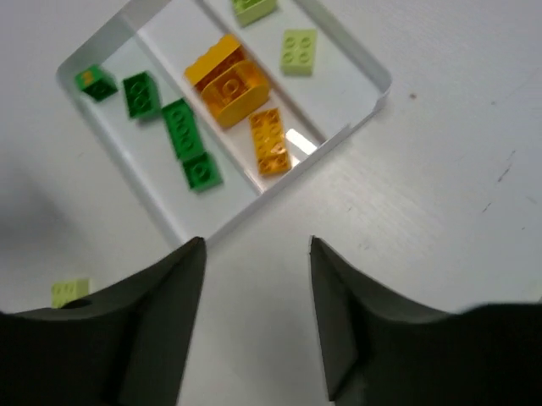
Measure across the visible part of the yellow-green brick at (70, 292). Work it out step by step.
Actual size ≈ 3.8 cm
Opposite edges: (52, 295), (88, 290)
Size in pixels = sqrt((88 - 52)^2 + (295 - 290)^2) = 36 px
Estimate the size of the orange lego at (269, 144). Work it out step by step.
Actual size ≈ 6.4 cm
Opposite edges: (262, 112), (276, 174)
Size in pixels = sqrt((276 - 262)^2 + (174 - 112)^2) = 64 px
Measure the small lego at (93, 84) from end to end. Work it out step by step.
Actual size ≈ 3.4 cm
Opposite edges: (84, 91), (110, 74)
Size in pixels = sqrt((110 - 84)^2 + (91 - 74)^2) = 31 px
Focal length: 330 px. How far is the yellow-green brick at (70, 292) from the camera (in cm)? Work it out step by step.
Depth = focal length * actual size / size in pixels = 330 * 3.8 / 36 = 34.8 cm
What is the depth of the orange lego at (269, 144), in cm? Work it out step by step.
Depth = focal length * actual size / size in pixels = 330 * 6.4 / 64 = 33.0 cm
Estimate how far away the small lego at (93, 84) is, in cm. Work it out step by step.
Depth = focal length * actual size / size in pixels = 330 * 3.4 / 31 = 36.2 cm
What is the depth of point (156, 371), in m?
0.089
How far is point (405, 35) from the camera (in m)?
0.331
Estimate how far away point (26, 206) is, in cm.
40.1
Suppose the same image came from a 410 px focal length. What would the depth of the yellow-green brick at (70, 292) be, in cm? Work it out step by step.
Depth = focal length * actual size / size in pixels = 410 * 3.8 / 36 = 43.3 cm
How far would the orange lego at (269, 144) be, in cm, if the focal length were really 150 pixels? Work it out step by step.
Depth = focal length * actual size / size in pixels = 150 * 6.4 / 64 = 15.0 cm
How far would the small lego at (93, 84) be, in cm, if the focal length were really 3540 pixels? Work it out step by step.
Depth = focal length * actual size / size in pixels = 3540 * 3.4 / 31 = 388.3 cm
